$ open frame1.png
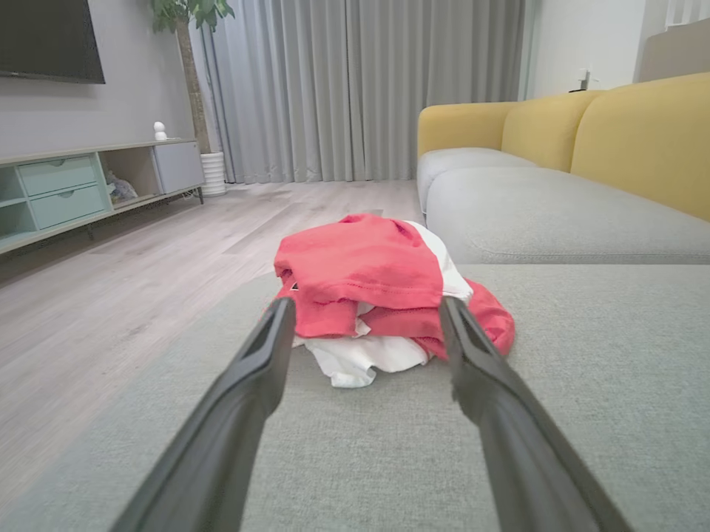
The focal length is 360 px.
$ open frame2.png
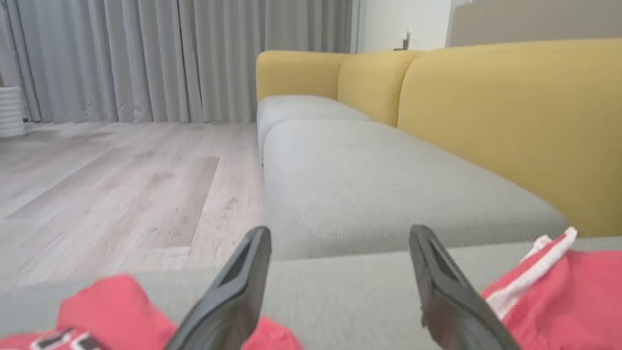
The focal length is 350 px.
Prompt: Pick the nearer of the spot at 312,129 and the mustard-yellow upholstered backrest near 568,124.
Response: the mustard-yellow upholstered backrest near 568,124

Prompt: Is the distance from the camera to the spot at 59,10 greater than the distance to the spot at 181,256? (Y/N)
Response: Y

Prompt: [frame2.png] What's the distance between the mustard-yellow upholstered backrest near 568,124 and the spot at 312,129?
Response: approx. 30.9 inches

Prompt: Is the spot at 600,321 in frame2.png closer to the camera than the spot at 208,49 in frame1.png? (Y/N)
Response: Y

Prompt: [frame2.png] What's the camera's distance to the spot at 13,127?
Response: approx. 102.5 inches

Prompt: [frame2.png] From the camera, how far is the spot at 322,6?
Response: approx. 134.7 inches

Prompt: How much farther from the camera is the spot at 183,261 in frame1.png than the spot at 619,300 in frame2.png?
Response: 55.9 inches

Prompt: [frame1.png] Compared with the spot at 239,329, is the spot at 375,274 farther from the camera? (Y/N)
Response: N

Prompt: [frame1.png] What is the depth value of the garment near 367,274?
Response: approx. 10.8 inches

